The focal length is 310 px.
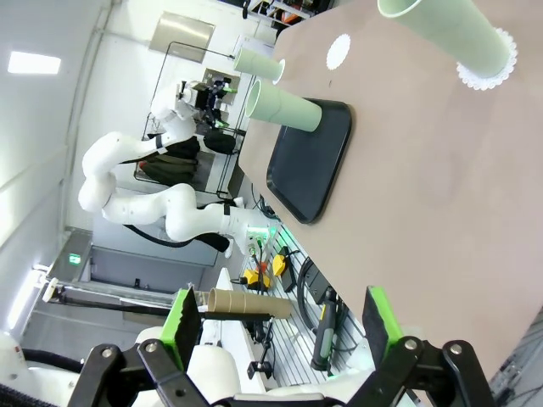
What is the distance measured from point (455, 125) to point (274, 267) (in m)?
0.76

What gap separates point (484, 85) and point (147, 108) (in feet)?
14.67

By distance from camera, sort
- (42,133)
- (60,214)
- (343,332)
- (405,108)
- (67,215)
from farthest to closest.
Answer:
(67,215) → (60,214) → (42,133) → (343,332) → (405,108)

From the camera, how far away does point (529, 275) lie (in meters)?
0.22

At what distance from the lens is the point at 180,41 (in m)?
3.77

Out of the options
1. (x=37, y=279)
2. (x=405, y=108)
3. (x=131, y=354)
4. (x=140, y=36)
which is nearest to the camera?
(x=131, y=354)

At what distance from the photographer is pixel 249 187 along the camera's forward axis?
13.399 ft

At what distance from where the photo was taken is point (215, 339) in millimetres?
1364

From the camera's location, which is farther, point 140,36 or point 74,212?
point 74,212

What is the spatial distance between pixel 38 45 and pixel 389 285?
3.40 m

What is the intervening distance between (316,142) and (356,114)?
0.456 feet

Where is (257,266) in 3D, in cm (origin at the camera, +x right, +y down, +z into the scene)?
(-5.2, 19.8, 111.2)

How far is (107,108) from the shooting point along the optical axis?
387.4 cm

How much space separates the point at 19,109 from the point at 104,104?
1844mm

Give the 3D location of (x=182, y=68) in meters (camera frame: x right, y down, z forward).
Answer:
(-1.261, -2.048, 3.910)

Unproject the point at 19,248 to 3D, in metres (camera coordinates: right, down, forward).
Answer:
(-2.916, 0.410, 2.689)

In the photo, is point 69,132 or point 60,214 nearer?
point 69,132

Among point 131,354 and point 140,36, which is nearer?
point 131,354

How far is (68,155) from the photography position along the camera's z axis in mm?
3788

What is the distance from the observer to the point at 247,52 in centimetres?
92.8

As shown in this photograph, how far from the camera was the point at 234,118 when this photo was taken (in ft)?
14.37

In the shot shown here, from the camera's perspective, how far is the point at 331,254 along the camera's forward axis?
1.792ft

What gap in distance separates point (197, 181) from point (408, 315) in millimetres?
4536
